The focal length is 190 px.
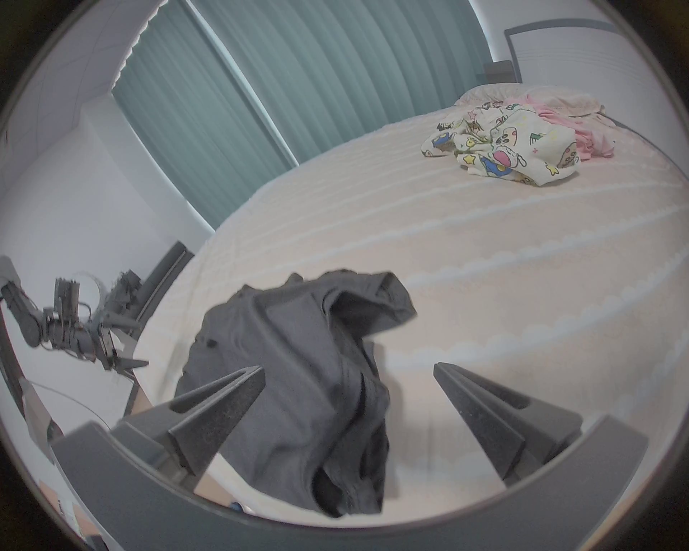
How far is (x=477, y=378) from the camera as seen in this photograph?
2.49 inches

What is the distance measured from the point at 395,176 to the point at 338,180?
0.199 metres

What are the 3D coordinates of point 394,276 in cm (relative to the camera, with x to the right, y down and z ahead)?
(4.8, 0.1, 17.3)

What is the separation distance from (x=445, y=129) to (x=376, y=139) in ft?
1.616

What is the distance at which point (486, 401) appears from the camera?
0.049m

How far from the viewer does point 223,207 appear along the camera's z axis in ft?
6.247

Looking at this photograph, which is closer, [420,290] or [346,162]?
[420,290]

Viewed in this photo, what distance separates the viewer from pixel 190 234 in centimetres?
187.2

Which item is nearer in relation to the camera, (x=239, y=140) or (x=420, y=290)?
(x=420, y=290)

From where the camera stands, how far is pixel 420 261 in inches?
7.36

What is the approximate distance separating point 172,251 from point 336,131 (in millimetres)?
2162

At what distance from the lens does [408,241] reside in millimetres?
212

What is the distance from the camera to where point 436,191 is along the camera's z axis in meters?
0.253

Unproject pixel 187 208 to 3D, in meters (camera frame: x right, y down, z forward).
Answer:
(-1.959, -0.840, 1.817)

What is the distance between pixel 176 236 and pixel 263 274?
2.349 m

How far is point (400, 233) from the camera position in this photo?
22.7 centimetres

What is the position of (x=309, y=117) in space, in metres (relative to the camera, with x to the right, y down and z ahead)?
(-0.270, -1.237, 1.165)

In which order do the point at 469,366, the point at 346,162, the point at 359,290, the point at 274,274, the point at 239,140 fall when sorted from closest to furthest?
the point at 469,366, the point at 359,290, the point at 274,274, the point at 346,162, the point at 239,140

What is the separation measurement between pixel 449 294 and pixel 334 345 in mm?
107

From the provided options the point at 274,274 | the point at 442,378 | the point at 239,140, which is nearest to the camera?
the point at 442,378

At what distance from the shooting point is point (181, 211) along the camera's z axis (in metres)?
1.758

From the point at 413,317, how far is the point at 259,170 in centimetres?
194.4

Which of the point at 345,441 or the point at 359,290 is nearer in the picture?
the point at 345,441
